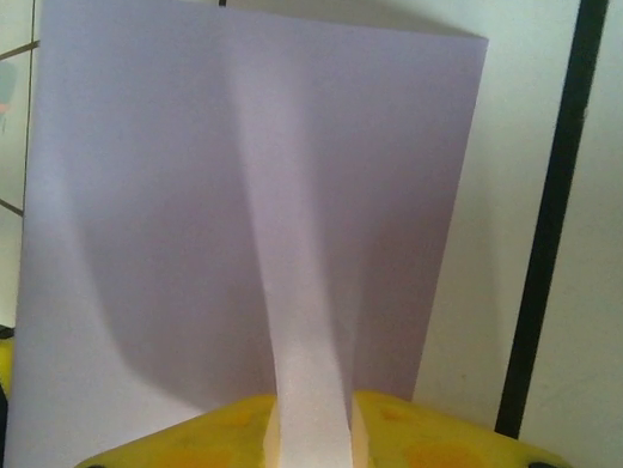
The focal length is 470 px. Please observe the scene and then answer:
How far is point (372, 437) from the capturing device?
7.0 cm

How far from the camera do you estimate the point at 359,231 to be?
0.303 ft

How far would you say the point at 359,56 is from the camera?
0.091 meters

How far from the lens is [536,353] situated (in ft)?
0.249

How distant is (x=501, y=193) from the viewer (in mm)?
80

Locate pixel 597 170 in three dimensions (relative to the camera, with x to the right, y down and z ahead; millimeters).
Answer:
(42, -9, 70)

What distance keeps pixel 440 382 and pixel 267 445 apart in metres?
0.034

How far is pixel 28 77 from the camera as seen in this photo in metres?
0.282

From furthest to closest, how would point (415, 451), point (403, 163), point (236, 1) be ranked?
point (236, 1) > point (403, 163) > point (415, 451)

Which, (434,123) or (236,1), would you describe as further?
(236,1)

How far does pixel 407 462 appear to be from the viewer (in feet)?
0.211

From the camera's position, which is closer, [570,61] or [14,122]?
[570,61]

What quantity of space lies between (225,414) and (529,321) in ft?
0.173

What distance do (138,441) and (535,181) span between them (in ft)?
0.244

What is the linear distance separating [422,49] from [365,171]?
25mm

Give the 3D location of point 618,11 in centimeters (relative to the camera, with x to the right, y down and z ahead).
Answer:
(4.4, -3.2, 6.9)

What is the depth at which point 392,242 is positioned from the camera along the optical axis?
3.57 inches

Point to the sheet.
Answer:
(160, 190)
